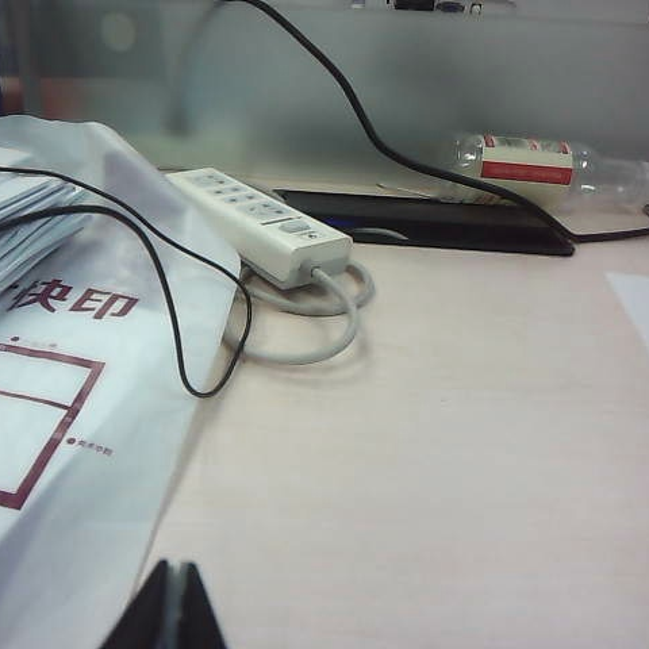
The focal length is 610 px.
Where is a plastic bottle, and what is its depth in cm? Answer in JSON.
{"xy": [559, 175], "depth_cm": 56.2}
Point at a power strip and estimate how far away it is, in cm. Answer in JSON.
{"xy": [276, 239], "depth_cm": 42.6}
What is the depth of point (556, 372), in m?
0.378
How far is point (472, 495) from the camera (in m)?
0.293
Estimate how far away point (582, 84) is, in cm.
58.1
